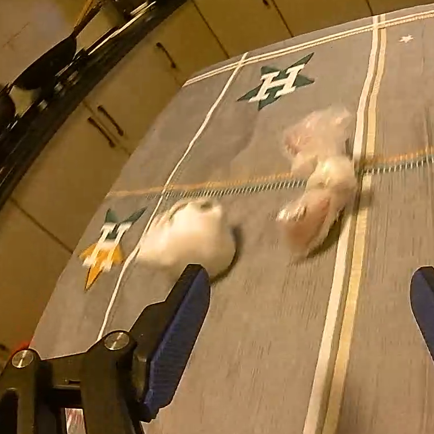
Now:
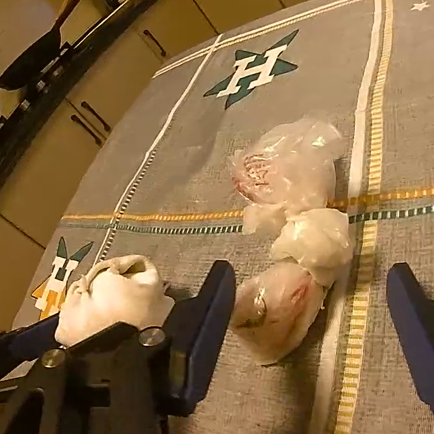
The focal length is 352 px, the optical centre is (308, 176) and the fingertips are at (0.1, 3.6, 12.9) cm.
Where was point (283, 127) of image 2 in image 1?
[314, 113]
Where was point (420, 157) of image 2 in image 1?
[399, 137]
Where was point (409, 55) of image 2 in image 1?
[396, 73]
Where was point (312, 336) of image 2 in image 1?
[330, 237]
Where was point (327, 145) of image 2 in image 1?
[344, 122]
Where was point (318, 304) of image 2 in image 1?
[336, 215]
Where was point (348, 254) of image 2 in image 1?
[354, 191]
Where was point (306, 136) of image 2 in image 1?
[331, 117]
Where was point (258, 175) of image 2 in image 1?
[303, 138]
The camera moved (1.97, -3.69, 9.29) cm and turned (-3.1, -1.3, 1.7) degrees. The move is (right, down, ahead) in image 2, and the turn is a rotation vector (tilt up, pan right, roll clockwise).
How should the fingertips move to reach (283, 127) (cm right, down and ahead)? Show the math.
In image 1: (314, 113)
Lens distortion: small
Without the rotation = (314, 113) rotated by (3.1, 1.3, -1.7) degrees = (320, 93)
Parallax in x = 320 - 283 = 37 px
Pixels from centre = 320 - 308 = 12 px
Depth = (focal length × move right - pixels from centre × move ahead) / parallax = (352 × 1.97 - 12 × 9.29) / 37 = (693.44 - 111.48) / 37 = 581.96 / 37 = 15.7 cm
Right of the camera = (x - centre x) × depth / focal length = (283 - 308) × 15.7 / 352 = -1.1 cm
Down from the camera = (y - centre y) × depth / focal length = (127 - 176) × 15.7 / 352 = -2.2 cm
From the fingertips = (right, down, depth) - fingertips = (-1.1, -2.2, 15.7) - (0.1, 3.6, 12.9) = (-1.2, -5.8, 2.8) cm
Between the fingers? no
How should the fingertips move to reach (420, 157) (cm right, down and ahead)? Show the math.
In image 1: (399, 137)
Lens distortion: small
Without the rotation = (399, 137) rotated by (3.1, 1.3, -1.7) degrees = (407, 114)
Parallax in y = 114 - 157 = -43 px
Pixels from centre = 114 - 176 = -62 px
Depth = (focal length × move down - pixels from centre × move ahead) / parallax = (352 × (-3.69) - (-62) × 9.29) / (-43) = (-1298.88 - (-575.98)) / (-43) = -722.9 / (-43) = 16.8 cm
Right of the camera ≈ 5.5 cm
Down from the camera ≈ -0.9 cm
From the fingertips = (right, down, depth) - fingertips = (5.5, -0.9, 16.8) - (0.1, 3.6, 12.9) = (5.4, -4.5, 3.9) cm
Between the fingers? no
